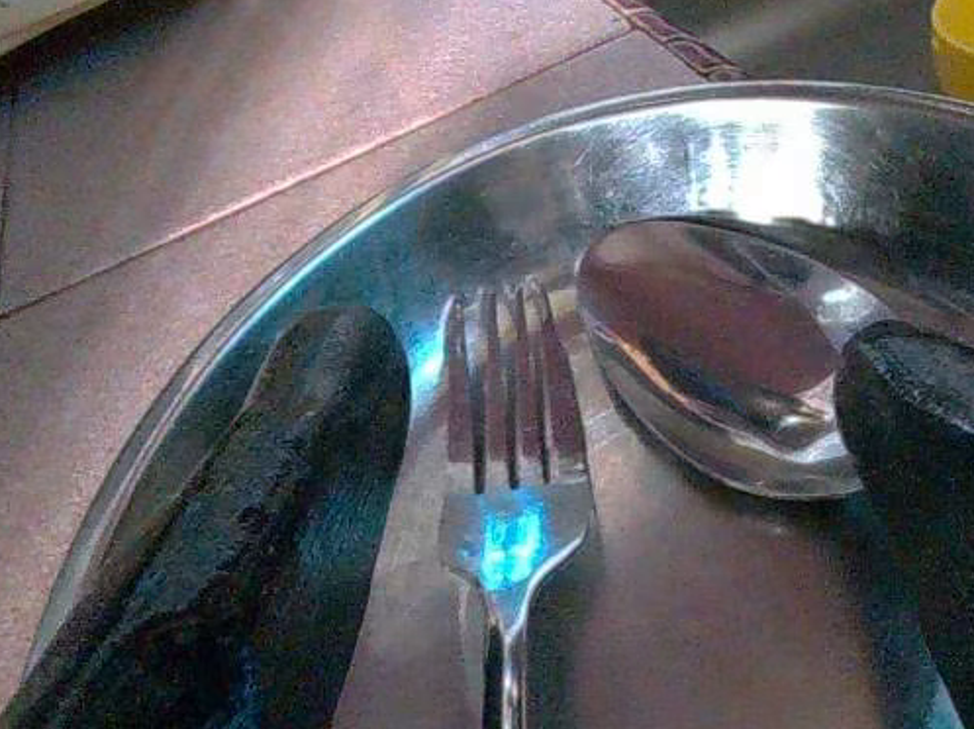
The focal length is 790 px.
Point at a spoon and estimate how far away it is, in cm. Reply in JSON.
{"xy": [720, 328], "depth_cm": 12.8}
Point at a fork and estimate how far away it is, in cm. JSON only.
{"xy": [520, 508], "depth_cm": 11.6}
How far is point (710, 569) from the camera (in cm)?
11.7
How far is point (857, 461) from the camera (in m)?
0.10
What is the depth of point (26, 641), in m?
0.14
